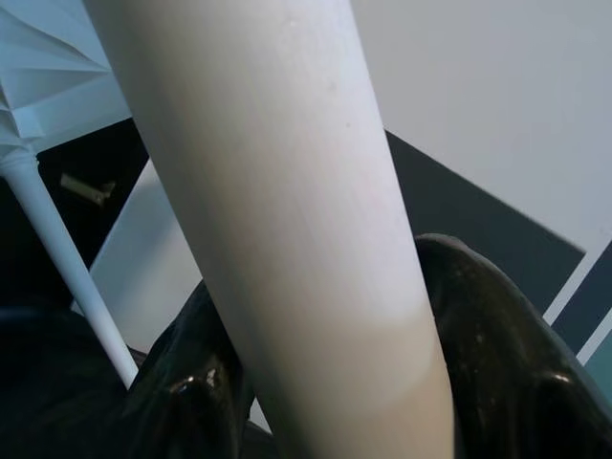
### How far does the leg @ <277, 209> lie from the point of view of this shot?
about 0.054 m

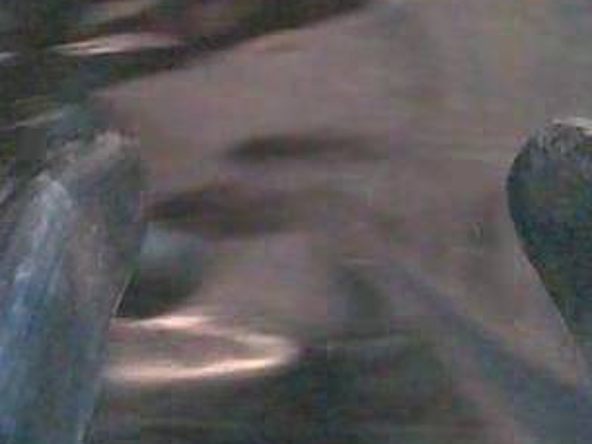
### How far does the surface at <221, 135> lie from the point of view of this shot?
about 0.284 m

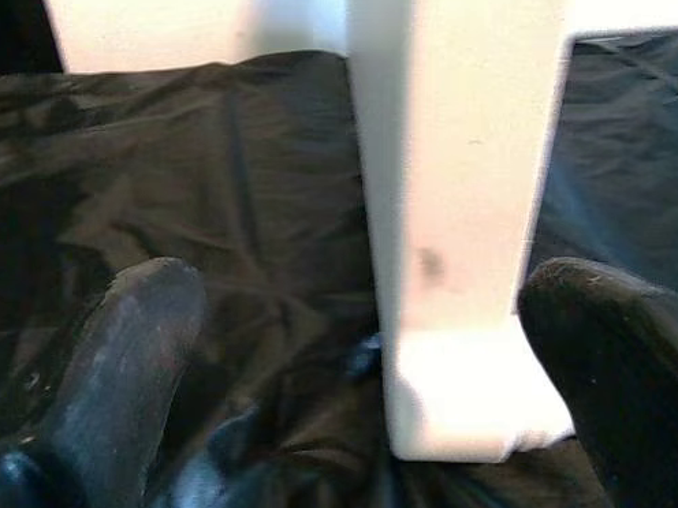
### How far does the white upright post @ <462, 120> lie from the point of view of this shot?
about 0.140 m

